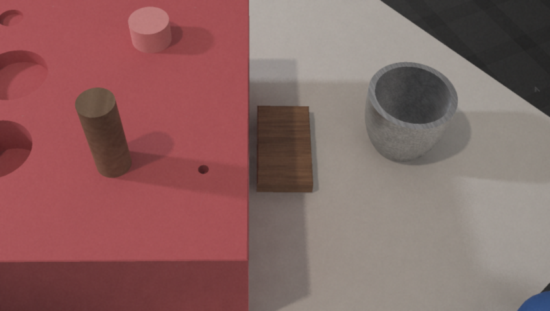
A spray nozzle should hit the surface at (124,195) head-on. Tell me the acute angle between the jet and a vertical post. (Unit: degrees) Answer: 0°
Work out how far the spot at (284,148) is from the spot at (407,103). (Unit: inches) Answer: 3.2 in
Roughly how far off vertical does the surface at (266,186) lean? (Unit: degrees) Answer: 2°
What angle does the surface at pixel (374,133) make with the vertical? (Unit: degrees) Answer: 8°
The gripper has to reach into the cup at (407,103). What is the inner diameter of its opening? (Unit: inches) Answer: 1.6 in
